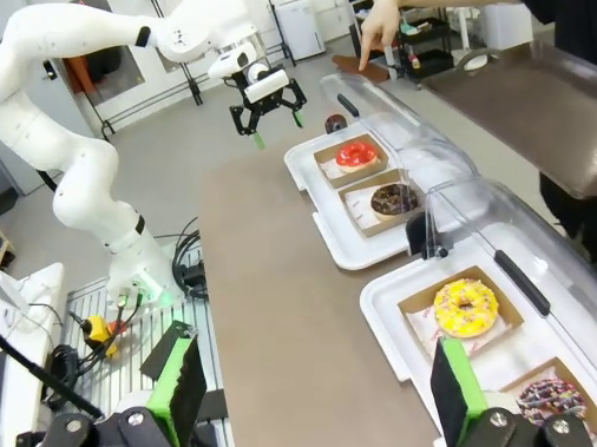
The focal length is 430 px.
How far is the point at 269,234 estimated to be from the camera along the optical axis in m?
0.875

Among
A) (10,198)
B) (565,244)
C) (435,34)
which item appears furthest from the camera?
(10,198)

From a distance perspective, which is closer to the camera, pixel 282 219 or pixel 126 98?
pixel 282 219

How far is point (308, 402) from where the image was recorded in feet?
1.909

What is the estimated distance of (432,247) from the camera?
656 millimetres

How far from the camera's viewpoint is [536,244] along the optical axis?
0.627m

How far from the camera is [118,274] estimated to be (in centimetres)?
99.4

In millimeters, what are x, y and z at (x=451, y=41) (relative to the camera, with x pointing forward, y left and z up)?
(3031, -1194, 1425)

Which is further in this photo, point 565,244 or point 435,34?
point 435,34

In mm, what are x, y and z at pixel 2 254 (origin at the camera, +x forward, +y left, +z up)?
(2628, 2156, -214)

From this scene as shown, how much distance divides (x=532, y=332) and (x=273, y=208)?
0.585 meters

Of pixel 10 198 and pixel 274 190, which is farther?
pixel 10 198

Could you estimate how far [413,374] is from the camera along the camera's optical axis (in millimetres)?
556

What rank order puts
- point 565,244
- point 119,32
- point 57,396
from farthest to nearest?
point 57,396
point 119,32
point 565,244

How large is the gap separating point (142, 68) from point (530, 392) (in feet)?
13.239

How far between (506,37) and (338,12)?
1.701m

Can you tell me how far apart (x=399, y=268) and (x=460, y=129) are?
2000 mm

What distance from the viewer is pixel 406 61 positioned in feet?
9.670

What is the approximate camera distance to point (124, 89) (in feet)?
12.257

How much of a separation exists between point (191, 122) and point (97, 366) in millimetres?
2851

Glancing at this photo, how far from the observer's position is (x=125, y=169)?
323.8cm

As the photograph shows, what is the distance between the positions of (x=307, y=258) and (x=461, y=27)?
278.2 cm

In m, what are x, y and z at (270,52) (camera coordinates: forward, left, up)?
(3.916, 0.264, 1.642)
